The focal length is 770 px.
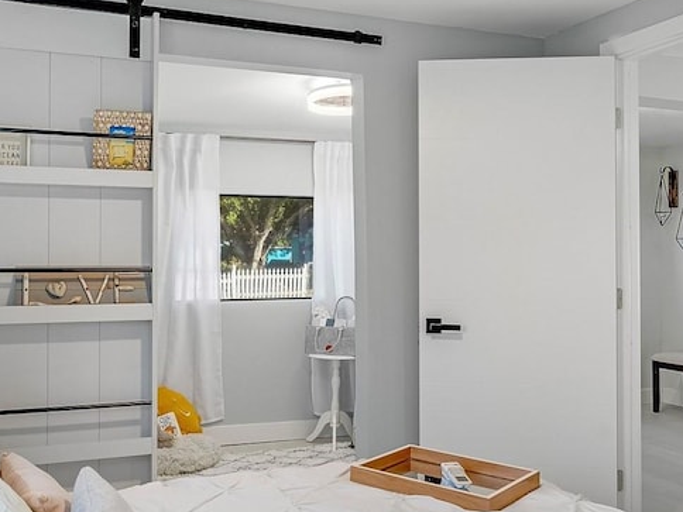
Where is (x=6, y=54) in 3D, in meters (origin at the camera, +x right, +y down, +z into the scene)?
(-1.38, -0.83, 3.21)

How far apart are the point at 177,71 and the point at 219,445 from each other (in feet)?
9.44

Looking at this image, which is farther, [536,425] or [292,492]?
[536,425]

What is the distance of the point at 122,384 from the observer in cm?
338

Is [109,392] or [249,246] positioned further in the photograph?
[249,246]

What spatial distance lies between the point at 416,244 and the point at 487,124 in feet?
2.29

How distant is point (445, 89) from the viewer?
3798 millimetres

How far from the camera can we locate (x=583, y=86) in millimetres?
3701

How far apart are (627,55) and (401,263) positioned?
1486 millimetres

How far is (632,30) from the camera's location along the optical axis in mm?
3623

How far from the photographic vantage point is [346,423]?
242 inches

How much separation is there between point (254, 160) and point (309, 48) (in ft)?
8.29

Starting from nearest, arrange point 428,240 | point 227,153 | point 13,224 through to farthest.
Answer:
point 13,224, point 428,240, point 227,153

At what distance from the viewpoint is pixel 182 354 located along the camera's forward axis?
5.88 m

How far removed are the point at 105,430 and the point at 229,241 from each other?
9.87 ft

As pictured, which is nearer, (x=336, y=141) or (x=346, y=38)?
(x=346, y=38)

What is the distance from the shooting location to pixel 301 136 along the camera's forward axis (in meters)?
6.27

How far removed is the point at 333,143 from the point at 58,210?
3337 millimetres

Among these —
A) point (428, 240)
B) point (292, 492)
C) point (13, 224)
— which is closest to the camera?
point (292, 492)

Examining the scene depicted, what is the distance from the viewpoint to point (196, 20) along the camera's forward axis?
11.4 ft

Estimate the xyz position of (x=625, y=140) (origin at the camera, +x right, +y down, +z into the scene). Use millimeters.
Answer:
(1382, -562, 3720)

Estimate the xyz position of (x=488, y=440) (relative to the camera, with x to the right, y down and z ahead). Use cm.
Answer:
(72, 90, 375)

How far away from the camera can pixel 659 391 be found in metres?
7.16
